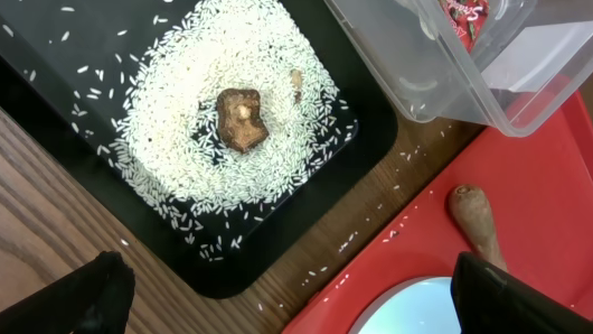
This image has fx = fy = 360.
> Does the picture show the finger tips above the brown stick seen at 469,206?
no
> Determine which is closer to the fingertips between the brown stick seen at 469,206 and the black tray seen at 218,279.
black tray
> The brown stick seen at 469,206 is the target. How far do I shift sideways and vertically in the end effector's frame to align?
right 0.158 m, then down 0.120 m
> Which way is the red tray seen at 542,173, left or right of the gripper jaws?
right
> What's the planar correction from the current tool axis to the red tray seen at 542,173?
right 0.270 m, then down 0.128 m
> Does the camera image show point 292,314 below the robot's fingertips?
yes
